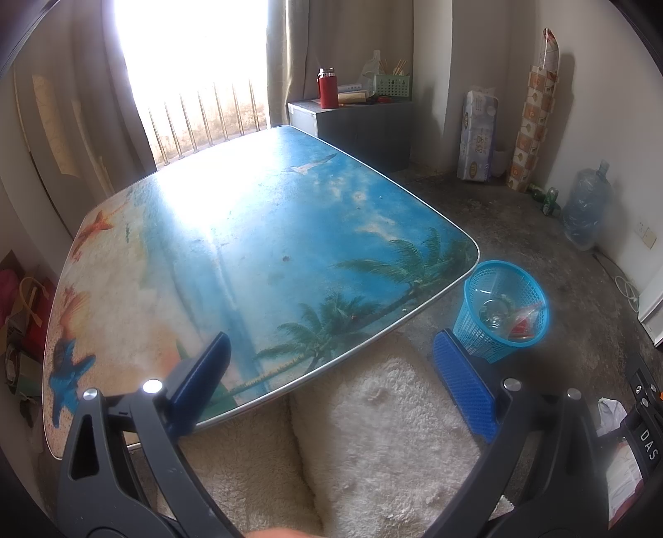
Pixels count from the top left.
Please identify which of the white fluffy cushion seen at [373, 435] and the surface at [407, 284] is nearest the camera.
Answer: The white fluffy cushion seen at [373, 435].
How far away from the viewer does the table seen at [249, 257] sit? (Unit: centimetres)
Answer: 26.7 centimetres.
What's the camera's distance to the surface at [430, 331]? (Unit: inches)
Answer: 27.6 inches.
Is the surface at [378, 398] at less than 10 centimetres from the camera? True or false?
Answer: False.
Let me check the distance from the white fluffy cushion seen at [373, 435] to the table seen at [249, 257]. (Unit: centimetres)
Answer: 21.2 centimetres.
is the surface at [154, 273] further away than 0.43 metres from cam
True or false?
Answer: False.
